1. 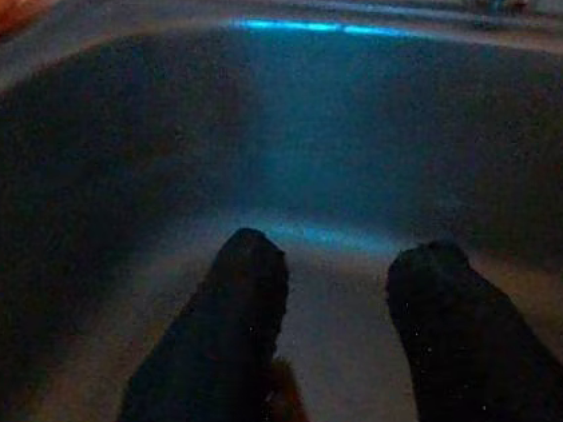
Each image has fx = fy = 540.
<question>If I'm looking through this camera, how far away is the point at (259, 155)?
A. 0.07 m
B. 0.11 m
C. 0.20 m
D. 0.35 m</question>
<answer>D.</answer>
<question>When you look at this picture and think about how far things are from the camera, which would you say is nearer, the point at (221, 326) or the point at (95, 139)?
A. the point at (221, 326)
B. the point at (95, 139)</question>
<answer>A.</answer>
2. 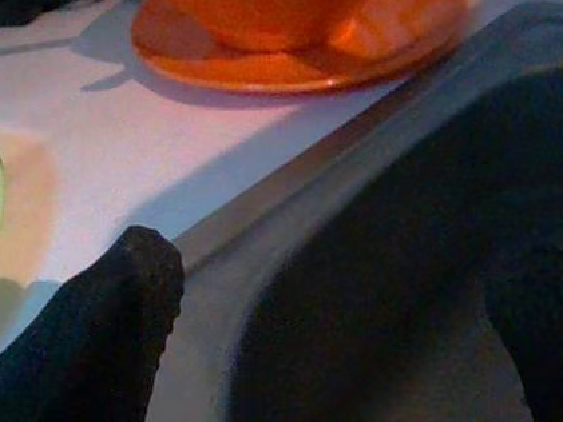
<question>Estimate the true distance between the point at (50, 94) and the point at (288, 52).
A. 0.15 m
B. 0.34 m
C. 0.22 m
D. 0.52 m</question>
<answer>A.</answer>
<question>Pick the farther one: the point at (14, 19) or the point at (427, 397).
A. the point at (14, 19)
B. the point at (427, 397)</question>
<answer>A.</answer>
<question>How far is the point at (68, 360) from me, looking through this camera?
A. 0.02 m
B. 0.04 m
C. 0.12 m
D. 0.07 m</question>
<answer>D.</answer>
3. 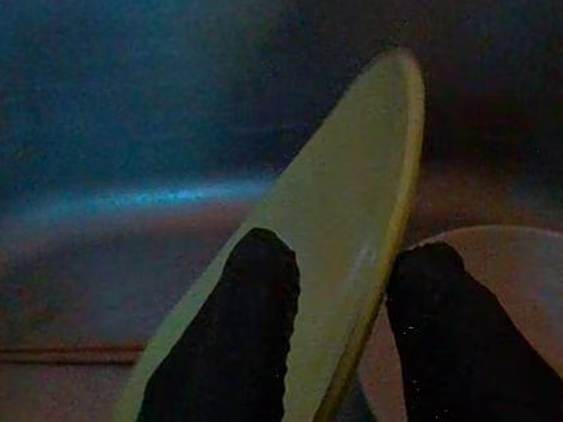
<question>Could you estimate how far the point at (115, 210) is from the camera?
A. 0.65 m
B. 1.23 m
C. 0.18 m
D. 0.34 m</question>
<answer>D.</answer>
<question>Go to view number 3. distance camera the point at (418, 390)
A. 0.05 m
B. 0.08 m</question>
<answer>B.</answer>
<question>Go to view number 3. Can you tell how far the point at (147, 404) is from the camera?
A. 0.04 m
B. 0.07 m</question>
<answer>B.</answer>
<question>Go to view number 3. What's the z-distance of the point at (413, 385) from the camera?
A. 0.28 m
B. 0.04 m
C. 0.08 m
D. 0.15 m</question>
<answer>C.</answer>
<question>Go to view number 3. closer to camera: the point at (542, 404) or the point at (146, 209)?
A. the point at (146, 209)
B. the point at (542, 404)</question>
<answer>B.</answer>
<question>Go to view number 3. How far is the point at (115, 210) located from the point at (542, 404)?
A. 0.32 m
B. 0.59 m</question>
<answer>A.</answer>
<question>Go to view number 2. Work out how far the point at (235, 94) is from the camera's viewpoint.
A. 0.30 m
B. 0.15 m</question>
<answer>A.</answer>
